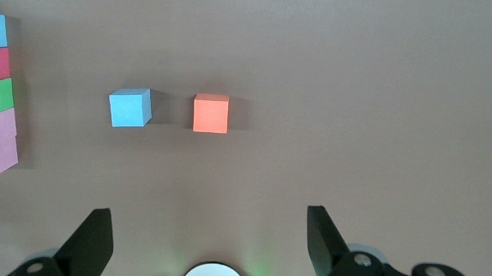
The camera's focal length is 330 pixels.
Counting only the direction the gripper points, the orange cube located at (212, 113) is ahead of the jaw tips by 43 centimeters.
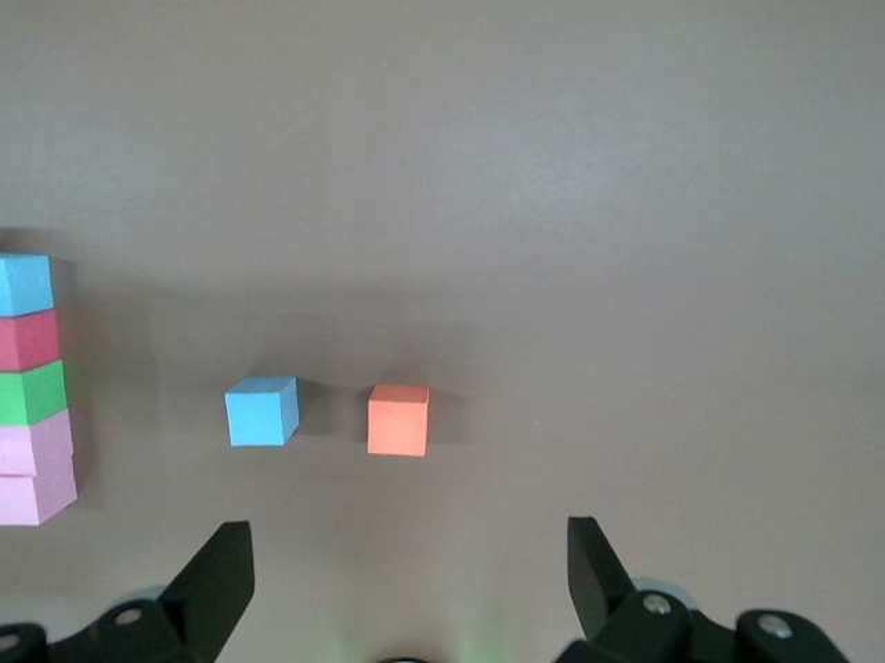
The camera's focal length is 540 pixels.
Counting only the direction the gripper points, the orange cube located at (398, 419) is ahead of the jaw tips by 40 centimeters.
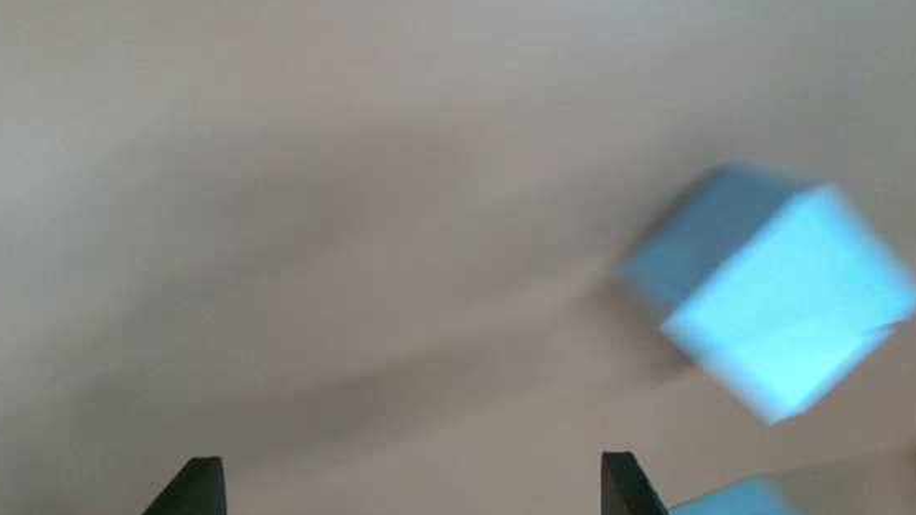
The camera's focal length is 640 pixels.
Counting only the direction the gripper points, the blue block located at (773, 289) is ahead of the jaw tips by 5 centimeters.
